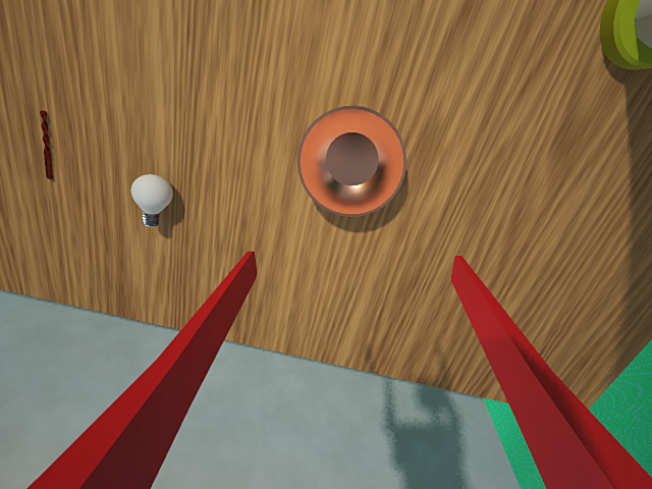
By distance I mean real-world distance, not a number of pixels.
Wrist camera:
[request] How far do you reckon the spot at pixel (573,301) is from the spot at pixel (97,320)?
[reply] Approximately 88.9 cm.
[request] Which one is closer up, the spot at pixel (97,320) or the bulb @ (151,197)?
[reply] The bulb @ (151,197).
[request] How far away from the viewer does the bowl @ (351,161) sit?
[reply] Approximately 33.4 cm.
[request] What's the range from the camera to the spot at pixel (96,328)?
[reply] Approximately 69.5 cm.
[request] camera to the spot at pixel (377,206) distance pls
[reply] Approximately 32.4 cm.
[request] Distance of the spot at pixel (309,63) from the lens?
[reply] Approximately 30.3 cm.
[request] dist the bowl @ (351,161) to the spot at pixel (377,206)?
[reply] Approximately 5.7 cm.
